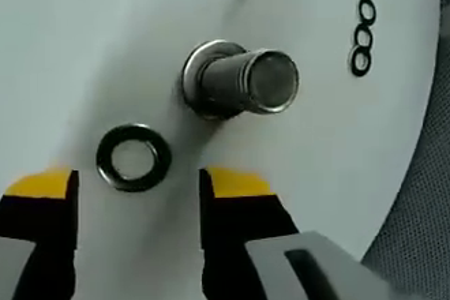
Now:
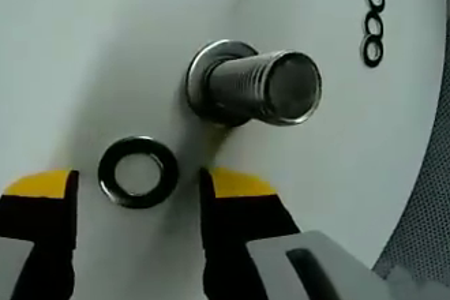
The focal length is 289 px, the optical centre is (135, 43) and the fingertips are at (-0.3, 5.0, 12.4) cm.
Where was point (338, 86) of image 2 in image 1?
[325, 90]
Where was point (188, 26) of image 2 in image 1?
[187, 27]
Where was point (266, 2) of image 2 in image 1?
[262, 9]
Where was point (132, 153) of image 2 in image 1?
[128, 140]
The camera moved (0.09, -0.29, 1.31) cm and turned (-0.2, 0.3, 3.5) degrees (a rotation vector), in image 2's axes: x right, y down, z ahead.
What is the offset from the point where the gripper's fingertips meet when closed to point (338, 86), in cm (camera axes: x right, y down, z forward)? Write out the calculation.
Same point in image 1: (325, 90)
Lens distortion: too large to triangulate
Depth ≈ 13.0 cm
Right of the camera ≈ 11.3 cm
Down from the camera ≈ 2.4 cm
Offset = (right, down, depth) - fingertips = (11.3, 2.4, 13.0) - (-0.3, 5.0, 12.4) = (11.6, -2.6, 0.6) cm
Between the fingers? no
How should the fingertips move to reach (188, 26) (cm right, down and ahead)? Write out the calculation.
Same point in image 1: (187, 27)
Lens distortion: small
Corrected for the turn = (187, 27) rotated by (0.2, -0.3, -3.5) degrees = (184, 23)
Shift in x = 184 - 188 = -4 px, too small to triangulate
Depth ≈ 13.5 cm
Right of the camera = (x - centre x) * depth / focal length = (188 - 135) * 13.5 / 289 = 2.5 cm
Down from the camera = (y - centre y) * depth / focal length = (26 - 43) * 13.5 / 289 = -0.8 cm
Offset = (right, down, depth) - fingertips = (2.5, -0.8, 13.5) - (-0.3, 5.0, 12.4) = (2.8, -5.8, 1.1) cm
Between the fingers? no
